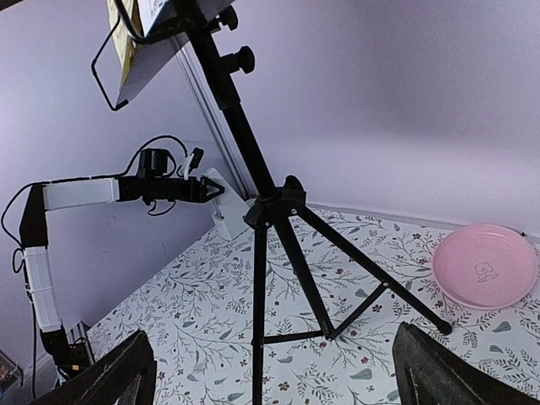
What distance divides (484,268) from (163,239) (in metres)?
0.879

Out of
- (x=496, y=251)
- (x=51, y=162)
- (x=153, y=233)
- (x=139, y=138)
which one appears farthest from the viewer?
(x=153, y=233)

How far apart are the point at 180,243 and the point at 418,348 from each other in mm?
935

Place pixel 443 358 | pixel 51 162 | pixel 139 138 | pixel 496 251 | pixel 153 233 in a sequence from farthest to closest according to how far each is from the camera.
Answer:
1. pixel 153 233
2. pixel 139 138
3. pixel 51 162
4. pixel 496 251
5. pixel 443 358

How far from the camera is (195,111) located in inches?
36.01

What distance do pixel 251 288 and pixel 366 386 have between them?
338mm

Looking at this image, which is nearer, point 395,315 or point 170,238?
point 395,315

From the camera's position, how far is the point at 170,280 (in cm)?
74.8

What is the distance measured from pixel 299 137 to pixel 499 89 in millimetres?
493

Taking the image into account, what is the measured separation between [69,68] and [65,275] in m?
0.597

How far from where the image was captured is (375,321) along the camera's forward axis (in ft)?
1.390

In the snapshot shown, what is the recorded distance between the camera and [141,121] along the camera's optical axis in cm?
79.6

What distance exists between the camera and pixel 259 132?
832mm

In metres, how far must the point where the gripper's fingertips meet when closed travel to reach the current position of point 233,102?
0.216

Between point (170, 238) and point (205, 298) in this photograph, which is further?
point (170, 238)

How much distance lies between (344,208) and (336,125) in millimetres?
226

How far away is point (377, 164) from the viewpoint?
60.8 centimetres

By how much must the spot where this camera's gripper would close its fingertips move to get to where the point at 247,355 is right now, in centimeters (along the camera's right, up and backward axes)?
(-4.3, -22.0, -36.3)

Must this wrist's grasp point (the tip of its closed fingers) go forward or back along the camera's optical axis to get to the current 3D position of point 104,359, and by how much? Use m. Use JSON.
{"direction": "back", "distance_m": 0.025}

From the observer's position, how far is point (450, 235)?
0.471 metres

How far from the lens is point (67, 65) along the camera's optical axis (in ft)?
1.992

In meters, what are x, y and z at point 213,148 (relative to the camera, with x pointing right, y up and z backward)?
(-0.202, 0.185, -0.979)

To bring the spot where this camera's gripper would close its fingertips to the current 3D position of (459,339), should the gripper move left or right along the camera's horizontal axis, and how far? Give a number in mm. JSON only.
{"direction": "right", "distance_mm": 276}

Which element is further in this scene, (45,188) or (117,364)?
(45,188)

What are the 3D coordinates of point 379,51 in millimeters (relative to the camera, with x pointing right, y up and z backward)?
(201, 278, -459)

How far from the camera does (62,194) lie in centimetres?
49.3

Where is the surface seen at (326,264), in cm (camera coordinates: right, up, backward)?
(11.8, -13.4, -58.8)
